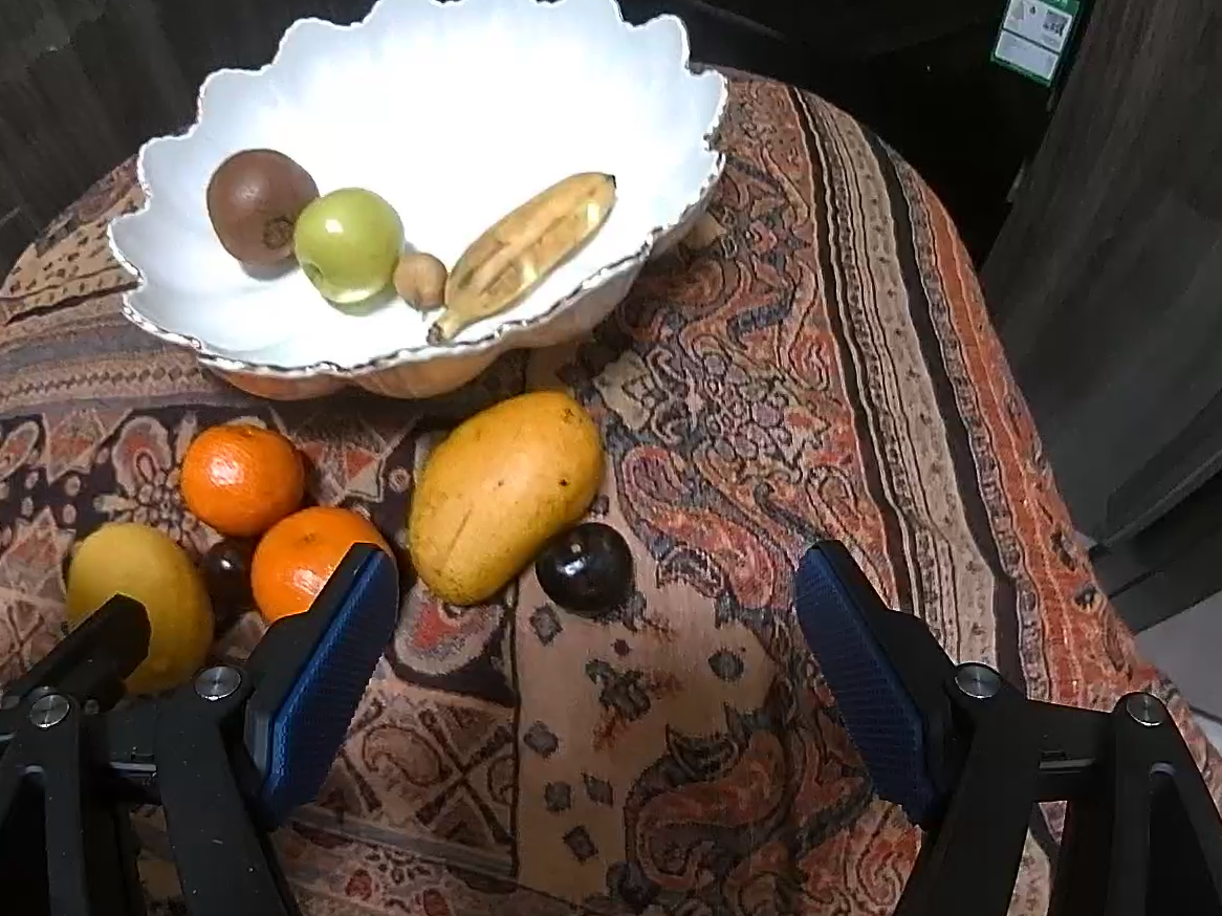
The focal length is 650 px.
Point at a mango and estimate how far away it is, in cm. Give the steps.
Location: (519, 470)
Edge pixels: (414, 566), (585, 412)
Span in pixels = sqrt((585 - 414)^2 + (566 - 412)^2) = 230 px
Real span: about 7.3 cm
Distance = focal length * real span / span in pixels = 650 * 7.3 / 230 = 20.6 cm
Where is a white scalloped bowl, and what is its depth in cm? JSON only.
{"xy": [466, 106], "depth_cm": 34.0}
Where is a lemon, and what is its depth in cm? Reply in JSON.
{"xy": [116, 560], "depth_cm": 16.0}
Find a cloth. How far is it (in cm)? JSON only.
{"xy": [571, 815], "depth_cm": 15.9}
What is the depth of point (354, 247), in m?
0.243
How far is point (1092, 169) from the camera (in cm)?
32.7
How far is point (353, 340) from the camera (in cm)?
25.9
